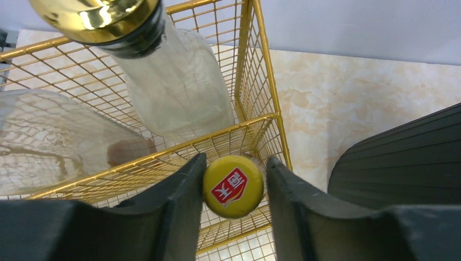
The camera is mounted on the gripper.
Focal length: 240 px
1. How far is the yellow cap at (234, 186) from where the fingertips are?
31 mm.
2. Please say distance from gripper finger tip until the gold cap at (108, 19).
105 mm.
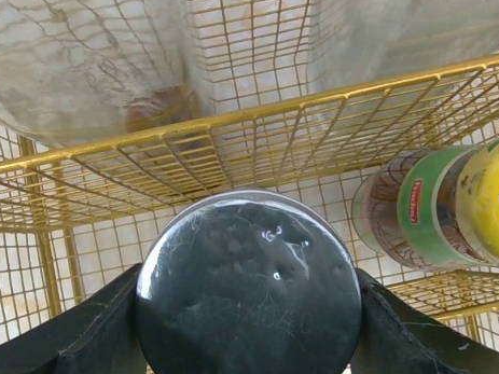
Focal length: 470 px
3. How far is the dark-lidded jar at (246, 252) from where the fingertips are?
40 mm.
